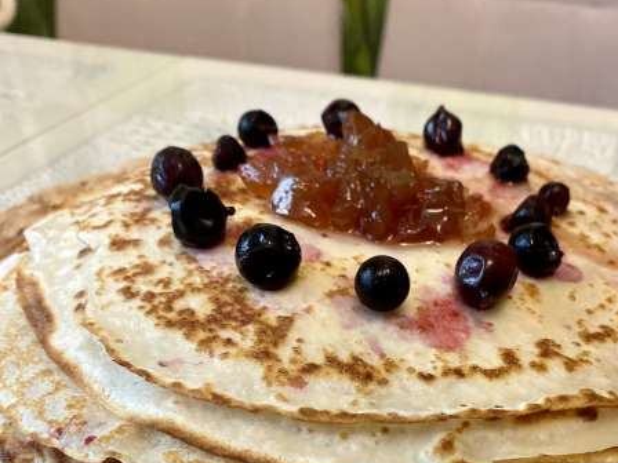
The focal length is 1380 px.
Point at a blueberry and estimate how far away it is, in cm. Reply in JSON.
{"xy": [484, 273], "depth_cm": 38.9}
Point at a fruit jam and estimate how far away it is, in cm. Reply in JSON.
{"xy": [364, 186], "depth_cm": 43.0}
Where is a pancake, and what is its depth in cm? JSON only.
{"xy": [403, 342], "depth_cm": 38.3}
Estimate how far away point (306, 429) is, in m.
0.363
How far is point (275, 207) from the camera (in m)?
0.438
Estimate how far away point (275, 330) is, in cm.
38.5
